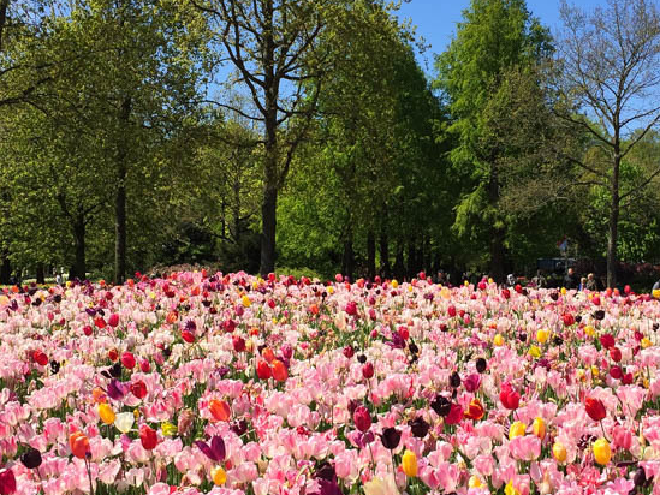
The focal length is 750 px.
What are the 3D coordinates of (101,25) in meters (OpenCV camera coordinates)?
(-6.18, -6.04, 21.08)

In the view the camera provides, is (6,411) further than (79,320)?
No

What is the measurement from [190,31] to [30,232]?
17605mm

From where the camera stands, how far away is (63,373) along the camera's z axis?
5.33m

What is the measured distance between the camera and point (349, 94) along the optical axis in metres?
23.1

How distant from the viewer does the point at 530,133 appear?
97.0 ft

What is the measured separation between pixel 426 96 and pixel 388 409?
109ft

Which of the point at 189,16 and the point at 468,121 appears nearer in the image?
the point at 189,16

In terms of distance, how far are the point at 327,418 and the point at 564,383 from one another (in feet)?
5.05

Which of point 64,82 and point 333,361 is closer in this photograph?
point 333,361

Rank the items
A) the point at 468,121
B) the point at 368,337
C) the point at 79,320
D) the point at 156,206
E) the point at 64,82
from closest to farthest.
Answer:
the point at 368,337 → the point at 79,320 → the point at 64,82 → the point at 156,206 → the point at 468,121

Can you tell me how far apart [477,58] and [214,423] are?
3372 centimetres

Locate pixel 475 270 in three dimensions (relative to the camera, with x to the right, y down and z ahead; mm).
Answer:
(8966, 1443, 45351)

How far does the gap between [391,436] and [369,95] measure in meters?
21.3

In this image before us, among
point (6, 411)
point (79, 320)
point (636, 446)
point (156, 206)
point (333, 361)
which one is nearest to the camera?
point (636, 446)

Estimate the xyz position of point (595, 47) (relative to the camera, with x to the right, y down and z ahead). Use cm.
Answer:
(974, -733, 2684)

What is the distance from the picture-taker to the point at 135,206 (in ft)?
110

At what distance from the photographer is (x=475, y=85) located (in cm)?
3547

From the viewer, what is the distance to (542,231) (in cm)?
3661

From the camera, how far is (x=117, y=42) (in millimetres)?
20701

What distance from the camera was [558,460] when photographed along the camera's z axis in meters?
2.89

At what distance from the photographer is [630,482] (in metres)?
2.42

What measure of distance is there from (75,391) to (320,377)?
1.65 metres
